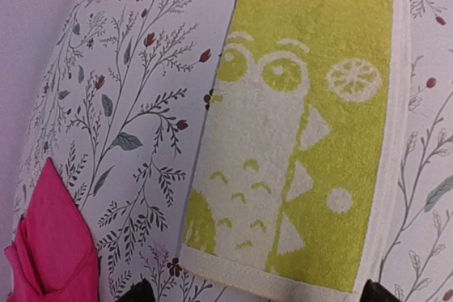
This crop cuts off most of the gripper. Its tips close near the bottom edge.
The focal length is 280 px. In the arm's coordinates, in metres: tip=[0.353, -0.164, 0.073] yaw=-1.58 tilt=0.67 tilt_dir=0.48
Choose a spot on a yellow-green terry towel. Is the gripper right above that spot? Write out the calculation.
Yellow-green terry towel: at (290, 211)
Spot straight below the gripper: (295, 262)
Offset right in the picture ≈ -0.004 m
Offset up in the picture ≈ 0.029 m
Picture right, in the arm's axes = (cos(yaw), sin(yaw)) = (cos(-1.58), sin(-1.58)) = (-0.009, -1.000)
Picture up, in the arm's axes = (-sin(yaw), cos(yaw)) = (1.000, -0.009)
Move = offset right · picture right + offset up · picture up = -0.004 · (-0.009, -1.000) + 0.029 · (1.000, -0.009) = (0.029, 0.004) m
Goal = tip + move = (0.353, -0.164) + (0.029, 0.004) = (0.382, -0.160) m
Length of the move = √(0.029² + 0.004²) = 0.029 m
Lined up (within 0.02 m)? 0.029 ≥ 0.02, so no
